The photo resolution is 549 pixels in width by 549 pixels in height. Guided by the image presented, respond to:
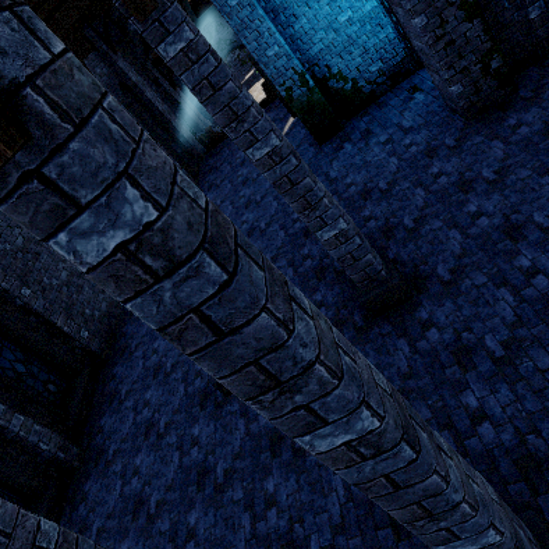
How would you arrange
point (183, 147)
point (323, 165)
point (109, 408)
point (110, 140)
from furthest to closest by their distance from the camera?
point (183, 147) > point (323, 165) > point (109, 408) > point (110, 140)

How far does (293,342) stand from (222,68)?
4029mm

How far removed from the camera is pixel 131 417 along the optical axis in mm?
9850

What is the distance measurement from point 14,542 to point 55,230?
124 inches

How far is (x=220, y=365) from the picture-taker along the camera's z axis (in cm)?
206

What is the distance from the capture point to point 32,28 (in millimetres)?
1366

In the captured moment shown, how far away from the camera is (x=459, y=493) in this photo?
9.91 ft

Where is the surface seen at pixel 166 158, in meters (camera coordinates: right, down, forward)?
(-0.47, -0.50, 1.82)

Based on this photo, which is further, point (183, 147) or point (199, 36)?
point (183, 147)

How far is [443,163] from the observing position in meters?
8.93

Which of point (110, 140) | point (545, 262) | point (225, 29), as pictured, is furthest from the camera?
point (225, 29)

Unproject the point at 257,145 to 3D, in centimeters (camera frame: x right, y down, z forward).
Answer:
(-25, -166, 556)

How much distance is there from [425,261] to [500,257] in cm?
111

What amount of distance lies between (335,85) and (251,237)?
466 cm

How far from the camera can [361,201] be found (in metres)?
9.76

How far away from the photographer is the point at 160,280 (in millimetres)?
1735

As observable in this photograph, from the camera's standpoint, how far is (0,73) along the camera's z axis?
119 cm

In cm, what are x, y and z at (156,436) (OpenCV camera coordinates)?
(-239, 317, 894)

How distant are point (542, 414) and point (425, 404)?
1263 millimetres

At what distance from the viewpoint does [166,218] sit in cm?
160

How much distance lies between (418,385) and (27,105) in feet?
20.1

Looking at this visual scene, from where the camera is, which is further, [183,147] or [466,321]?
[183,147]

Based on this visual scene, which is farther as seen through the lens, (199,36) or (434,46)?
(434,46)
